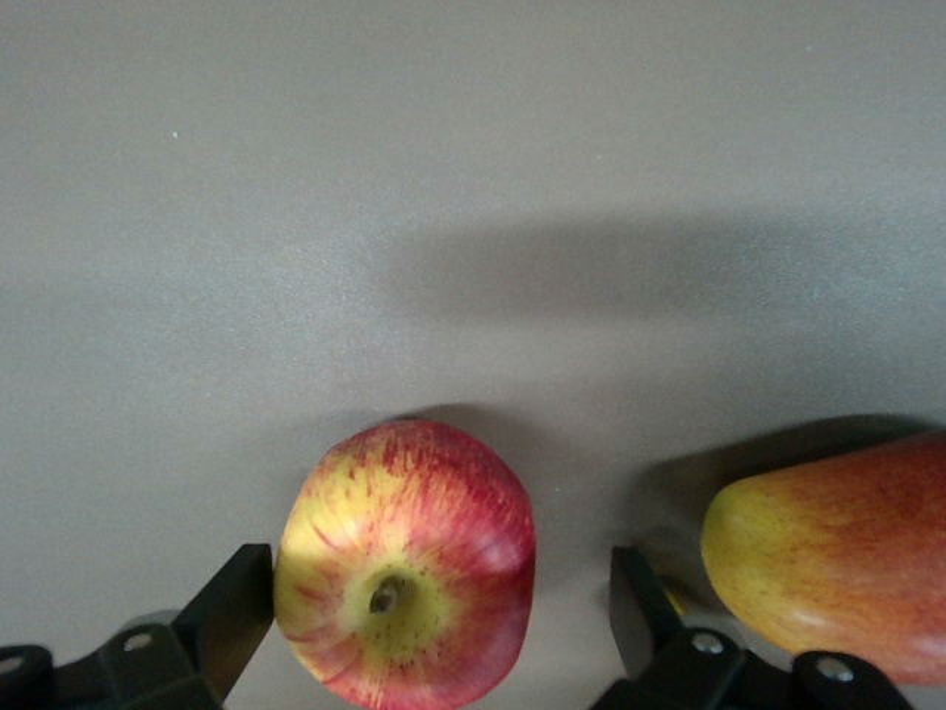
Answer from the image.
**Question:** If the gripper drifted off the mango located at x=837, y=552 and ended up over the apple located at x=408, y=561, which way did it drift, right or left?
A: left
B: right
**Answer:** A

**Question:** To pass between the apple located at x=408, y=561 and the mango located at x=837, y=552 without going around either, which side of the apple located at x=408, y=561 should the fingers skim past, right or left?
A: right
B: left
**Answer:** A

